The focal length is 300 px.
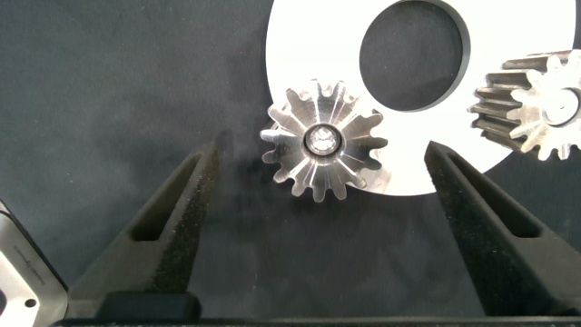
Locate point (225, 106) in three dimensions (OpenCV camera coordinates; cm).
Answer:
(-3.5, -2.9, 15.1)

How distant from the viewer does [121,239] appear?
7.7 cm

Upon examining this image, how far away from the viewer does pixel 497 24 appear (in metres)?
0.127

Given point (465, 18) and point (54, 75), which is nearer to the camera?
point (465, 18)

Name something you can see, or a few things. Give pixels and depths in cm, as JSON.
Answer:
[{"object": "larger gear", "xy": [536, 100], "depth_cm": 11.0}, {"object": "white disc", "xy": [309, 45], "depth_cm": 13.6}, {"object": "small fluted silver gear", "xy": [323, 141], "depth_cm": 11.1}]

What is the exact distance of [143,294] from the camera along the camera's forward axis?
0.063 metres

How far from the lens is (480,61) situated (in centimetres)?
13.2

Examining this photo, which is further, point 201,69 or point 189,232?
point 201,69

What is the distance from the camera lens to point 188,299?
0.063 m

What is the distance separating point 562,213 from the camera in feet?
0.523

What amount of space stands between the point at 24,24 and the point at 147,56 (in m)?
0.062

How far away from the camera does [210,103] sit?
0.496 feet

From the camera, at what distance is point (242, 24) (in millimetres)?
139

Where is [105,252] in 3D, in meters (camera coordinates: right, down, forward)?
(-0.047, 0.022, 0.073)

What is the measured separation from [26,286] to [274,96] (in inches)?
10.74

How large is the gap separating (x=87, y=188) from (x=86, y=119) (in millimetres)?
41

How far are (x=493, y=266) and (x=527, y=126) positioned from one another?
0.211 feet

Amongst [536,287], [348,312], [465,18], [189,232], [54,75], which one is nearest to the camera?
[536,287]
